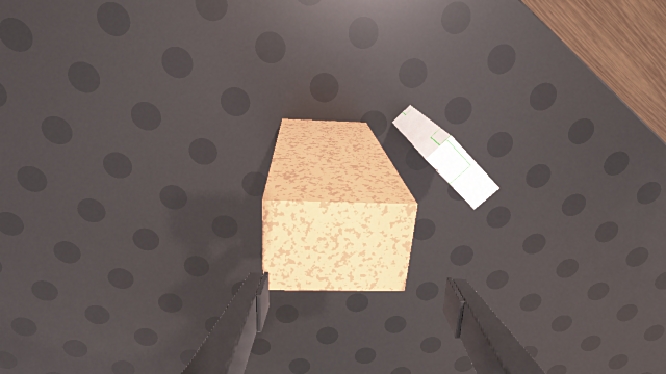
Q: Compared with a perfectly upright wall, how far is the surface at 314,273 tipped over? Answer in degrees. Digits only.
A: 90
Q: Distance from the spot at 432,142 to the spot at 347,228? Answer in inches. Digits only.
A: 3.5
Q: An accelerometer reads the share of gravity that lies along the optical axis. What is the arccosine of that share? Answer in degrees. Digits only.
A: 23
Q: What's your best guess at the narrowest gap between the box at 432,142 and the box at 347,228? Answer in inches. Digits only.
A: 0.8
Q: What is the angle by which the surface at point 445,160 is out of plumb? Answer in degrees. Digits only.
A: 90
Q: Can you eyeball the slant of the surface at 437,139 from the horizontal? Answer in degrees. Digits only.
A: 90
